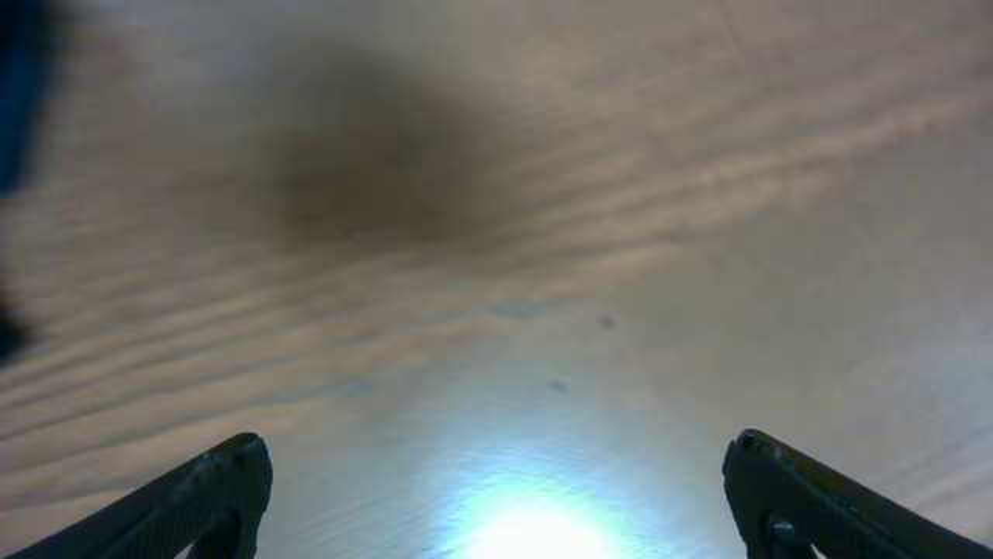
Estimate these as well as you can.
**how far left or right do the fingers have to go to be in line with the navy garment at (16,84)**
Best guess: 20.8 centimetres left.

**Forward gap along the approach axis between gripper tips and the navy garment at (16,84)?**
The navy garment at (16,84): 15.9 centimetres.

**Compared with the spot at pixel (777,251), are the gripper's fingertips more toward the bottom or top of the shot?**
The gripper's fingertips are closer to the bottom edge than the spot at pixel (777,251).

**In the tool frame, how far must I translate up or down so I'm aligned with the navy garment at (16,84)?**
Move 5.3 centimetres up.

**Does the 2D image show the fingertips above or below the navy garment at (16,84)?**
In the 2D image, the fingertips are below the navy garment at (16,84).

